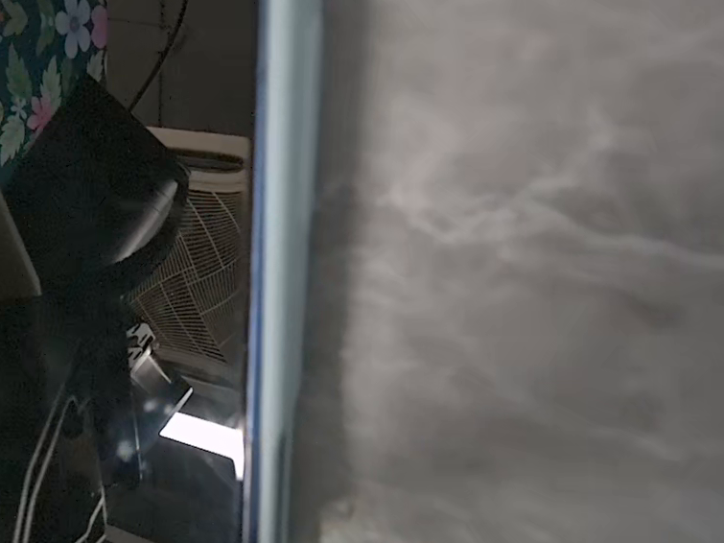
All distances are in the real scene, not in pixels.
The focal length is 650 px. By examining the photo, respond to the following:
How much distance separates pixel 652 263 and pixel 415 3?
33mm

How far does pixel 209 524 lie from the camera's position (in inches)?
3.38

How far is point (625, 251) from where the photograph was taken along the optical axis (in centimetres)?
7.1

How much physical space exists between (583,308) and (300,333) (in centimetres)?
3.0

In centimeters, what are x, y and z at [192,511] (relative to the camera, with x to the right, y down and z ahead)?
(-2.4, 3.2, 8.6)

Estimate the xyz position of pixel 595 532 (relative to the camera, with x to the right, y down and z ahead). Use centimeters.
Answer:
(2.5, 2.8, 7.8)

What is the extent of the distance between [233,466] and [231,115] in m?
0.04

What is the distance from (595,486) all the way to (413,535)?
21mm

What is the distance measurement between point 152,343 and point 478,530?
46 millimetres

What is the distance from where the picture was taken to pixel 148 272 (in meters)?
0.08

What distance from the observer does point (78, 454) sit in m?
0.09

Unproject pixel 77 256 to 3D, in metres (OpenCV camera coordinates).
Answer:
(-0.038, -0.002, 0.081)

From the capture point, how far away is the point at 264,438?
8.0 centimetres

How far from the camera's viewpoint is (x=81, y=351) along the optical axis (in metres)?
0.08

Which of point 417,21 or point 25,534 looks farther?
point 25,534

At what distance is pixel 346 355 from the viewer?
0.261ft

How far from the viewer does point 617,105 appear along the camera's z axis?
6.9 cm

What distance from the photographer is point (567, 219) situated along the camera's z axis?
0.07m
